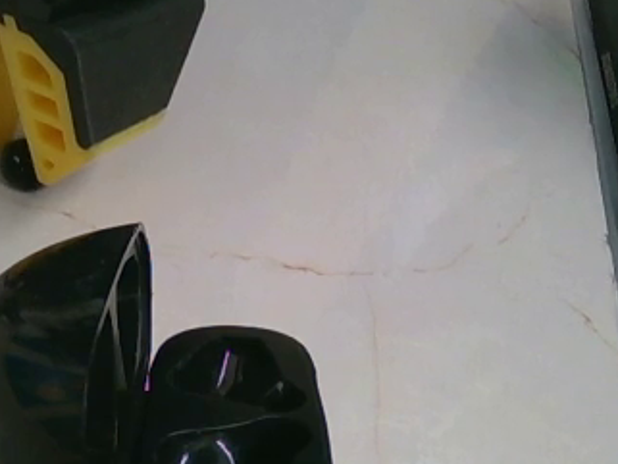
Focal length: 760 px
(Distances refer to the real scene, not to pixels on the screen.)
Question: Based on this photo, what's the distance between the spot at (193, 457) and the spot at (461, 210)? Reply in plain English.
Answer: My estimate is 23.1 cm.

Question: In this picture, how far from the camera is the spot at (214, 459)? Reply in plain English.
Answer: 7.7 cm or so.

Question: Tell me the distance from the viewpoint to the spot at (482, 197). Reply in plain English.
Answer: Around 30.3 cm.

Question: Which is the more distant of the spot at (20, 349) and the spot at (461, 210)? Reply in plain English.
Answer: That would be the spot at (461, 210).

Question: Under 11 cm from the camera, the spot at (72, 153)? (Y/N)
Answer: N.

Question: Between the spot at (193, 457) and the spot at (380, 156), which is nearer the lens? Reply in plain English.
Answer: The spot at (193, 457) is closer.

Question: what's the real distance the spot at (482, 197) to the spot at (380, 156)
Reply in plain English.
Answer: I get 4.3 cm.

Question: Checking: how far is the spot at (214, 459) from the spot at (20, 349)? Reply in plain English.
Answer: Straight line: 2.4 cm.

